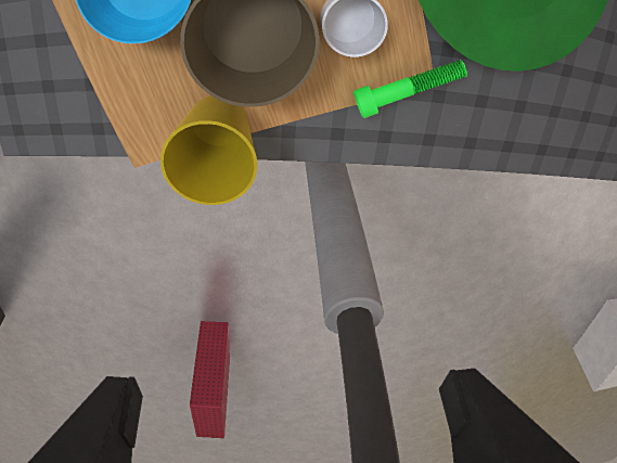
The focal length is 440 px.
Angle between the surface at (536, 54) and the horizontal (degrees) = 23
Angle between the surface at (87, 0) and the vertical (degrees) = 12
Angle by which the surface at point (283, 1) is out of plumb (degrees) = 90
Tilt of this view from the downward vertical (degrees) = 40
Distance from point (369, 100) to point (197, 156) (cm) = 18.6
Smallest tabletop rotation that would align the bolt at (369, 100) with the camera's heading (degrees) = 75
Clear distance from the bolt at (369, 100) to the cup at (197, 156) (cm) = 11.1
